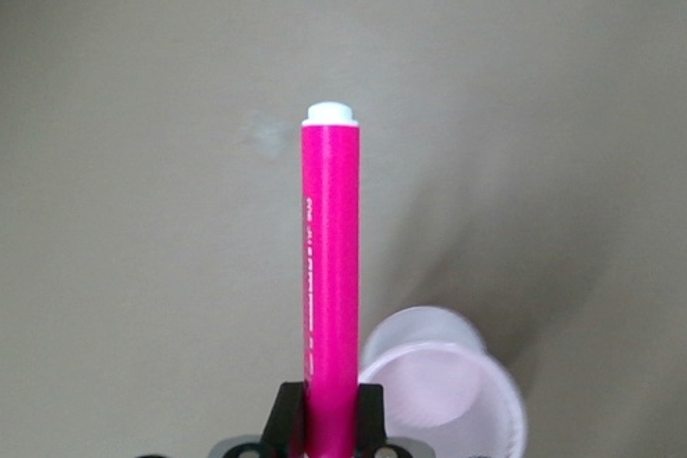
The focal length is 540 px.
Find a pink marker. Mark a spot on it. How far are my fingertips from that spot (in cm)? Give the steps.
Where the fingertips would meet: pixel (330, 416), depth: about 16.4 cm
Pink marker: pixel (329, 131), depth: about 12.9 cm
Ahead = object depth - fingertip depth = 12.9 - 16.4 = -3.5 cm
Right of the fingertips: about 0.2 cm
Down from the fingertips: about -8.2 cm
Straight-line distance = sqrt(ahead^2 + right^2 + down^2) = sqrt((-3.5)^2 + 0.2^2 + (-8.2)^2) = 8.9 cm
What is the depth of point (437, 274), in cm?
34.9
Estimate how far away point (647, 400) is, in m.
0.346
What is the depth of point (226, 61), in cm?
34.8
